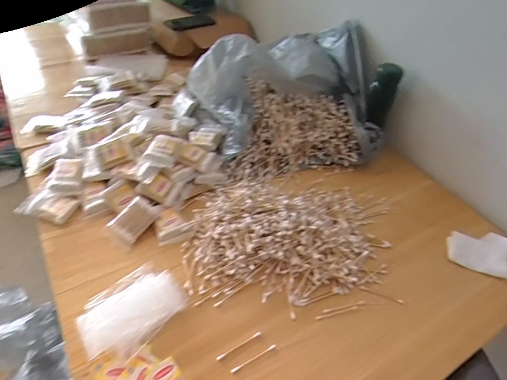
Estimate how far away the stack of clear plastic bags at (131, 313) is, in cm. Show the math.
Opposite edges: (84, 348), (175, 280)
True span ≈ 16.3 cm
Apparent span = √((175 - 84)² + (348 - 280)²) = 114 px
Focal length ≈ 340 px
Distance from the camera = focal length · true span / apparent span = 340 · 16.3 / 114 = 48.6 cm
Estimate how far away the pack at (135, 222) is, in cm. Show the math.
Opposite edges: (149, 202), (117, 237)
True span ≈ 8.1 cm
Apparent span = √((149 - 117)² + (237 - 202)²) = 47 px
Distance from the camera = focal length · true span / apparent span = 340 · 8.1 / 47 = 58.6 cm
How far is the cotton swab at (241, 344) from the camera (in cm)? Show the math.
Opposite edges: (216, 360), (261, 332)
True span ≈ 7.2 cm
Apparent span = √((261 - 216)² + (360 - 332)²) = 53 px
Distance from the camera = focal length · true span / apparent span = 340 · 7.2 / 53 = 46.2 cm
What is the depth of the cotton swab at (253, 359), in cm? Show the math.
Opposite edges: (230, 373), (276, 345)
True span ≈ 7.2 cm
Apparent span = √((276 - 230)² + (373 - 345)²) = 54 px
Distance from the camera = focal length · true span / apparent span = 340 · 7.2 / 54 = 45.3 cm
